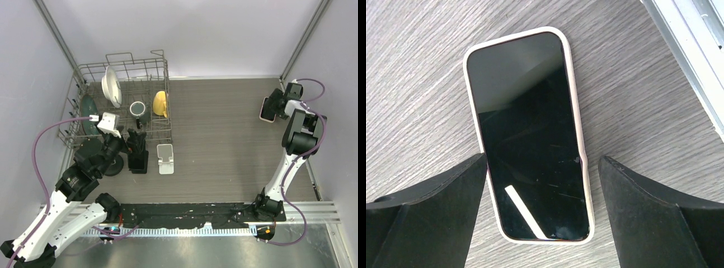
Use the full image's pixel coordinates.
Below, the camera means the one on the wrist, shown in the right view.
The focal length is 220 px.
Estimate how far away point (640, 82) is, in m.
0.14
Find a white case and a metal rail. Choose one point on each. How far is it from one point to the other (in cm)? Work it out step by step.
White case: at (529, 134), depth ≈ 15.3 cm
Metal rail: at (690, 50), depth ≈ 12.8 cm
Difference in the image plane ≈ 10.9 cm
Depth difference = 15.3 - 12.8 = 2.5 cm
Straight-line distance = √(difference in the image plane² + depth difference²) = √(10.9² + 2.5²) = 11.2 cm
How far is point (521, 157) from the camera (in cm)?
15.8
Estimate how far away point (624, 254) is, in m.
0.10
